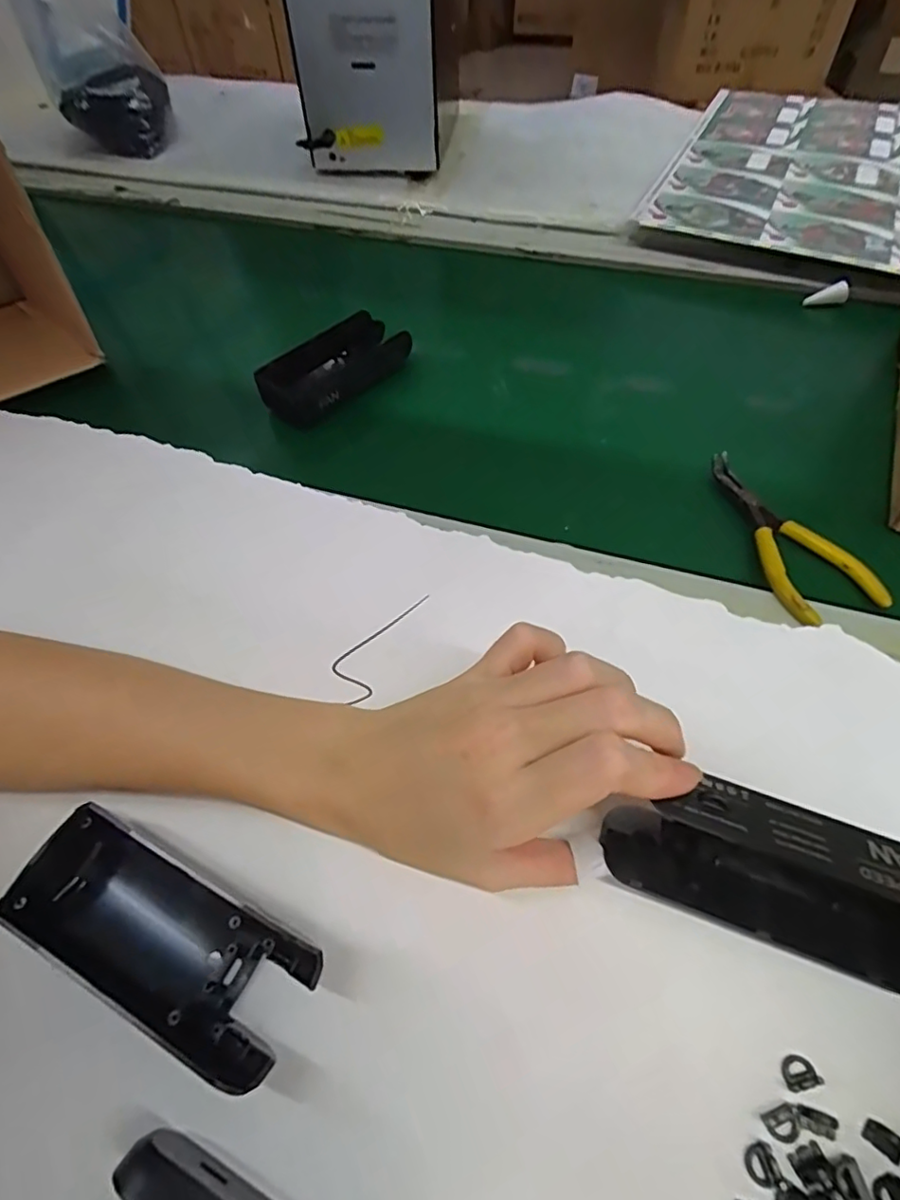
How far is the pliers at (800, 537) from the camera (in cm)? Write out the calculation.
Edge pixels: (711, 462), (892, 606)
Physical size parallel to the image plane ≈ 12.6 cm
Size in the image = √((892 − 711)² + (606 − 462)²) = 231 px
Focal length ≈ 580 px
Distance = focal length × physical size ÷ size in the image = 580 × 12.6 ÷ 231 = 31.6 cm
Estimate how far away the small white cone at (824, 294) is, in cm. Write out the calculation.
Edge pixels: (802, 307), (850, 288)
Physical size parallel to the image plane ≈ 3.9 cm
Size in the image = √((850 − 802)² + (307 − 288)²) = 52 px
Distance = focal length × physical size ÷ size in the image = 580 × 3.9 ÷ 52 = 43.5 cm
